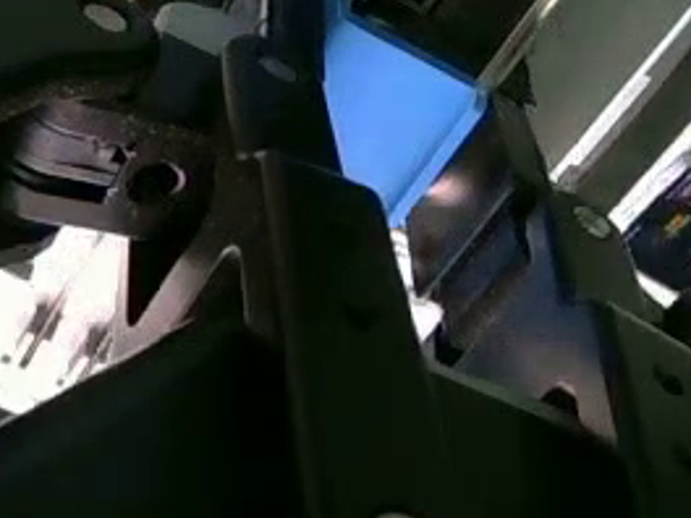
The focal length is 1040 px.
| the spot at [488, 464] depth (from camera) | 8.6 cm. |
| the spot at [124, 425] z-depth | 7.4 cm. |
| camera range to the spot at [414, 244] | 14.4 cm. |
